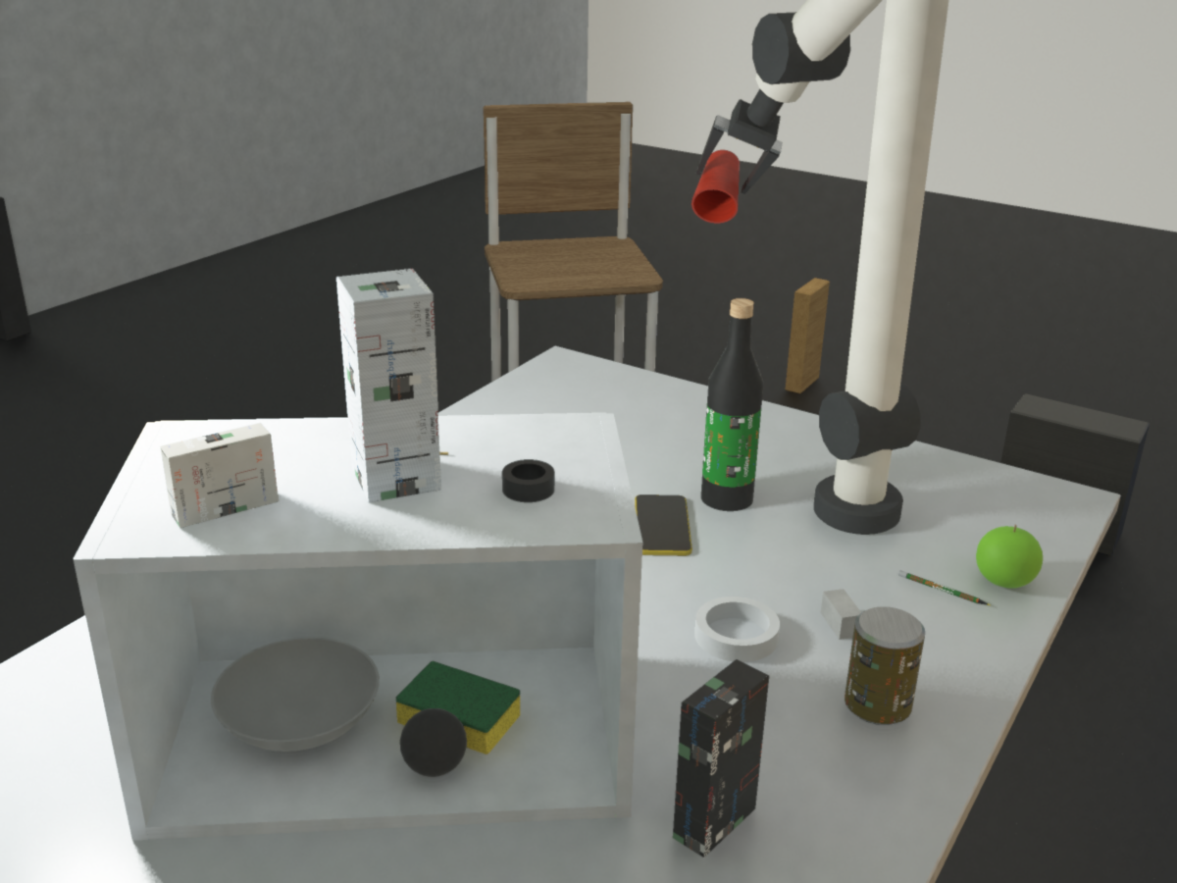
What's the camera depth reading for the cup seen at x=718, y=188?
Maybe 1.86 meters.
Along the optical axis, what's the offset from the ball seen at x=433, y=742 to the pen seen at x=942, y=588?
Roughly 0.37 meters farther from the camera.
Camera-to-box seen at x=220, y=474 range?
Depth: 1.06 meters.
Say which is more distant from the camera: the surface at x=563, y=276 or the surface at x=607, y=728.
The surface at x=563, y=276 lies farther out.
